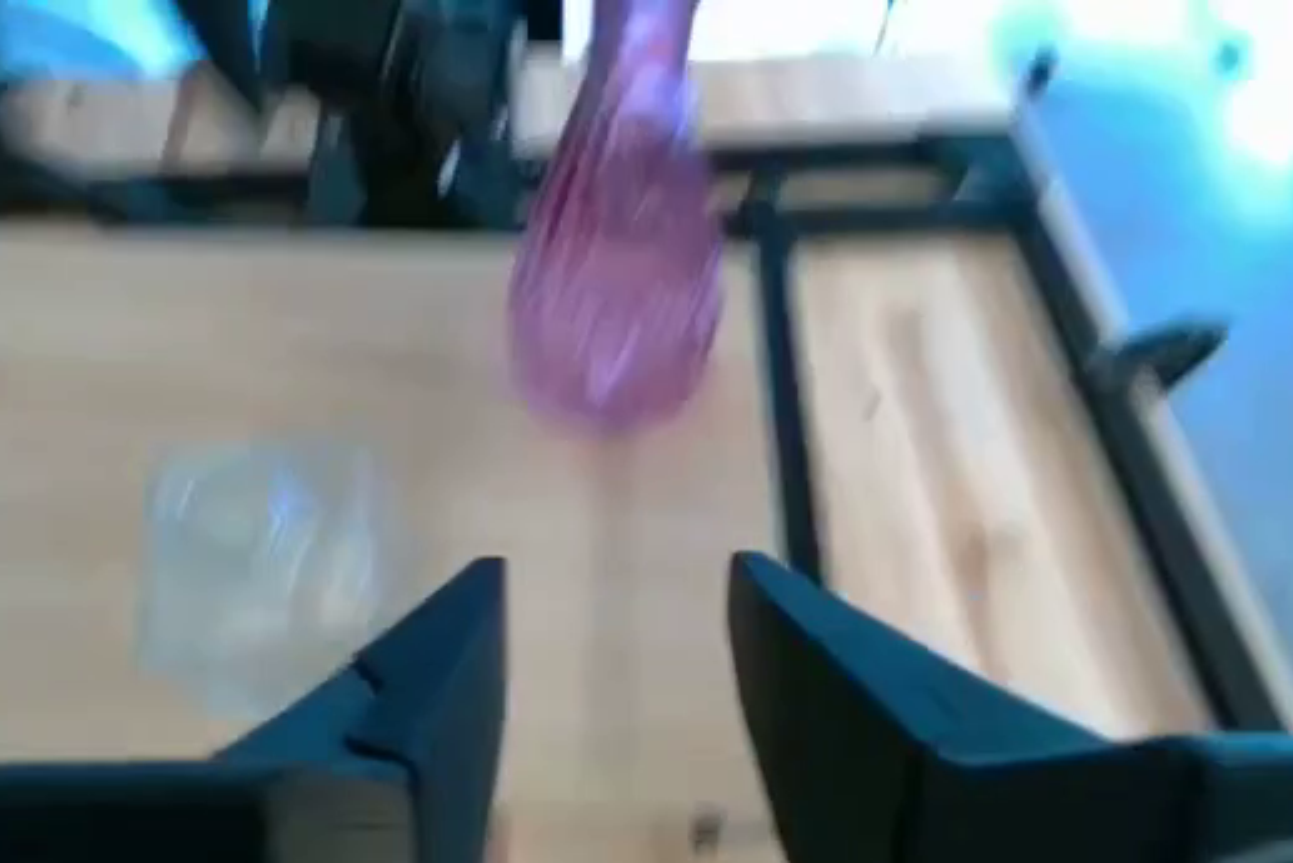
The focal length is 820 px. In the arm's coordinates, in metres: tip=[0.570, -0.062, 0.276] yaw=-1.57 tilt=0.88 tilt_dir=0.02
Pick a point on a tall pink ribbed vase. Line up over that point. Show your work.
Tall pink ribbed vase: at (618, 253)
Where the gripper would land: (591, 760)
Offset right in the image ≈ 0.010 m
Offset up in the image ≈ 0.128 m
Image right, in the arm's axes = (cos(yaw), sin(yaw)) = (cos(-1.57), sin(-1.57)) = (0.001, -1.000)
Image up, in the arm's axes = (-sin(yaw), cos(yaw)) = (1.000, 0.001)
Move = offset right × image right + offset up × image up = 0.010 × (0.001, -1.000) + 0.128 × (1.000, 0.001) = (0.128, -0.010) m
Goal = tip + move = (0.570, -0.062) + (0.128, -0.010) = (0.698, -0.072) m
Length of the move = √(0.128² + (-0.010)²) = 0.128 m
Lined up before moving (within 0.02 m)? 0.128 ≥ 0.02, so no
